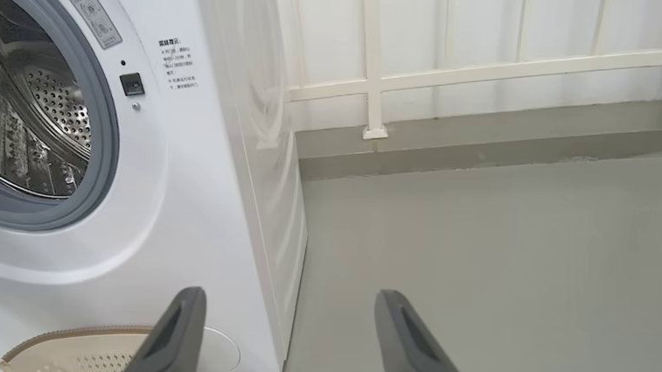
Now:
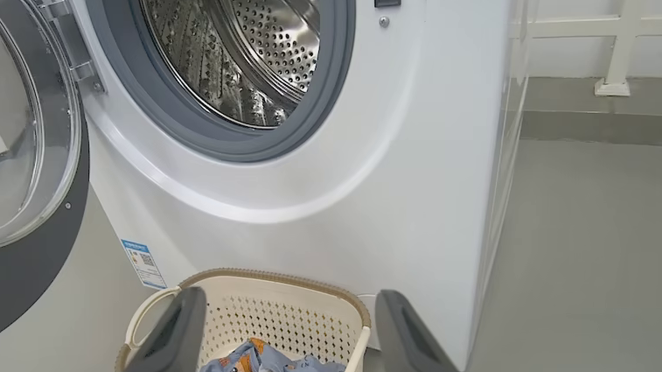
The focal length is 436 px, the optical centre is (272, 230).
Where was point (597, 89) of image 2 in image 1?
[364, 134]
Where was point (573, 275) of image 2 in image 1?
[357, 281]
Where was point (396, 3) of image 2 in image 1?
[141, 92]
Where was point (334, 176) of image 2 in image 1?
[130, 230]
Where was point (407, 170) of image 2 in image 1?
[182, 216]
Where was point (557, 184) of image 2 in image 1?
[345, 211]
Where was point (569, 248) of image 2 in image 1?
[354, 260]
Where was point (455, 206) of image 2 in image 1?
[224, 239]
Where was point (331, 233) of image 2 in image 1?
[138, 279]
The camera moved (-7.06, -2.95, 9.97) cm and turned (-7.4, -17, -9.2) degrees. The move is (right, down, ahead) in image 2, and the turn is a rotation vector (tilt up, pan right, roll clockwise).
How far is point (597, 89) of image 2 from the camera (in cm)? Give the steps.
Match in image 1: (364, 134)
Lens distortion: too large to triangulate
Estimated depth: about 96.3 cm
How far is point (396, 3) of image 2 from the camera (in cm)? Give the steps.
Match in image 1: (141, 92)
Lens distortion: small
Corrected for the turn = (141, 92) rotated by (7.4, 17, 9.2) degrees = (299, 24)
Disparity in x = 299 - 396 = -97 px
Pixels from centre = 299 - 272 = 27 px
Depth = (focal length * move right - pixels from centre * move ahead) / disparity = (436 * (-7.06) - 27 * 9.97) / (-97) = (-3078.16 - 269.19) / (-97) = -3347.35 / (-97) = 34.5 cm
